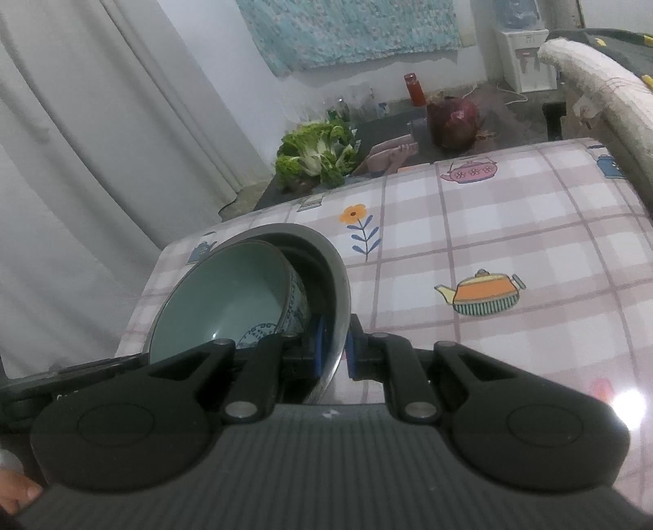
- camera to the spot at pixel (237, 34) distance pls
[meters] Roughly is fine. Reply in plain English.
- Seen from the camera, the spot at pixel (237, 34) lies at a depth of 1.5 m.
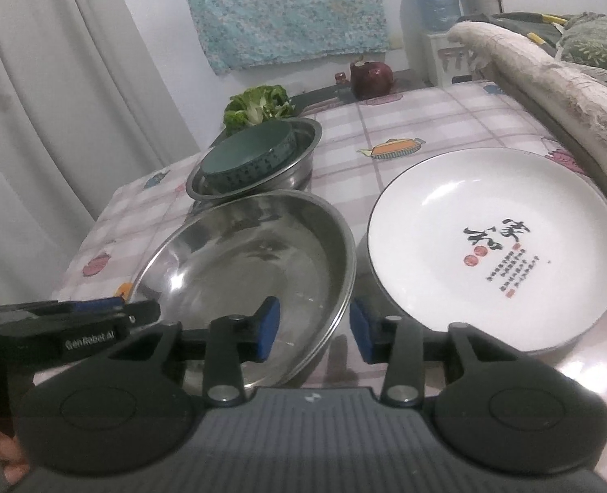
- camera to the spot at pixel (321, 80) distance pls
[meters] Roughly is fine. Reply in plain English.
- Seen from the camera, the spot at pixel (321, 80) lies at a depth of 1.8 m.
